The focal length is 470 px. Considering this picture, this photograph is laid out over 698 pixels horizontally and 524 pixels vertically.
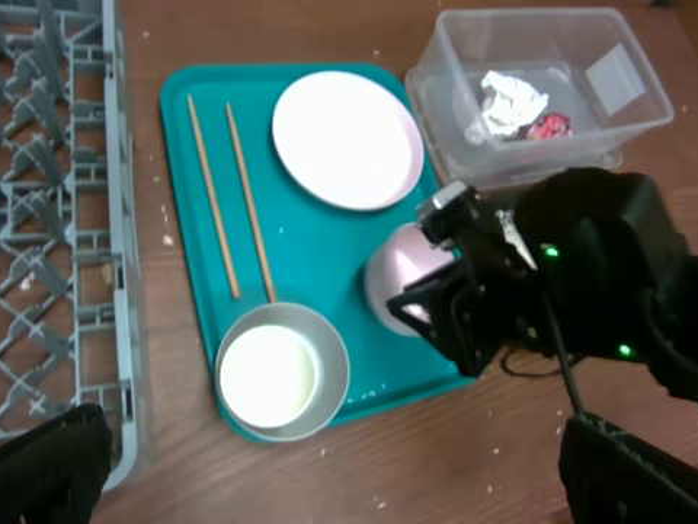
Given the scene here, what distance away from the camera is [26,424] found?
1.219 feet

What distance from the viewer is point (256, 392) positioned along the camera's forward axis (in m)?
0.441

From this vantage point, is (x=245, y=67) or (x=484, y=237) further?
(x=245, y=67)

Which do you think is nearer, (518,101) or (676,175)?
(518,101)

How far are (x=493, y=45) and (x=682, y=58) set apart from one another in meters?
0.477

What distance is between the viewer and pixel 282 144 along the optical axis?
521 millimetres

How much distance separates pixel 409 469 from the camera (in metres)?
0.472

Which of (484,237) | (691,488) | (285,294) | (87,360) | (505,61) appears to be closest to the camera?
(691,488)

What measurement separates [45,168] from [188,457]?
28.2 centimetres

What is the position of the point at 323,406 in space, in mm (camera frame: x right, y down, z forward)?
(-24, 133, 433)

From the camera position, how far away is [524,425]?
1.733 feet

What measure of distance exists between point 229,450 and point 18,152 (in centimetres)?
33.2

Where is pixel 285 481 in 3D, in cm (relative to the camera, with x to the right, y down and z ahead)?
(-5.8, 20.2, 43.2)

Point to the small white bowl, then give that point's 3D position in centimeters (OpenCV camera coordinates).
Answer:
(388, 274), at (3.9, 1.2, 47.1)

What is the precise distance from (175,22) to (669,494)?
637 mm

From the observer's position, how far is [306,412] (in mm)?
441

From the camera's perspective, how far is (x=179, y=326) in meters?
0.446

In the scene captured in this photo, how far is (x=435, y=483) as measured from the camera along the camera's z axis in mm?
475
